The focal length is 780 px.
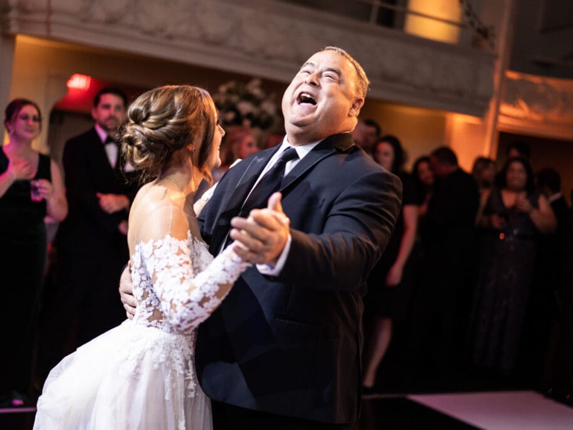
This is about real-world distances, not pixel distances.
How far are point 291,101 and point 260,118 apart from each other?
3.90 metres

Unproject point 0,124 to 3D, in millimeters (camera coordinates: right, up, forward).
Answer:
(-1951, 614, 5297)

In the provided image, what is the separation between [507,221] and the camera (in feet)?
20.0

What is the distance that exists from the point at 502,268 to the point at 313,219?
4.49 m

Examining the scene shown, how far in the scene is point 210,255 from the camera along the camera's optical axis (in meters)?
2.11

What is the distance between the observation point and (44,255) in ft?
13.7

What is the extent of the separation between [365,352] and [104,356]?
4.07 m

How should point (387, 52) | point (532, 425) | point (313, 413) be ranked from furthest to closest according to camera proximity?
point (387, 52), point (532, 425), point (313, 413)

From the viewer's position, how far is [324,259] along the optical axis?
1.63 m

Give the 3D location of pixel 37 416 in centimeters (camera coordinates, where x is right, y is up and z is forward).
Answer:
(-68, -55, 212)

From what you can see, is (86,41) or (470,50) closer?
(86,41)

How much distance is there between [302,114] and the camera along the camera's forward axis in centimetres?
207

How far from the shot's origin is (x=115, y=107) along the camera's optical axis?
469 cm

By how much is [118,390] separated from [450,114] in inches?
272

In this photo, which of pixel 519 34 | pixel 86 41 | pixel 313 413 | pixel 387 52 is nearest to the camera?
pixel 313 413

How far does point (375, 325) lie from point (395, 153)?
1.17m

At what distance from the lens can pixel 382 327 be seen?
525 centimetres

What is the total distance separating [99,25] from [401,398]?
11.3ft

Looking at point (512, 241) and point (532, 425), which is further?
point (512, 241)

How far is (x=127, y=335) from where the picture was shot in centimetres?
211

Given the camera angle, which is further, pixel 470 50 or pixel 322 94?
pixel 470 50

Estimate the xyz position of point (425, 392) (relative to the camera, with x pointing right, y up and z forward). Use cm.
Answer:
(96, -123, 542)

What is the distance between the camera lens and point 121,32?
5870mm
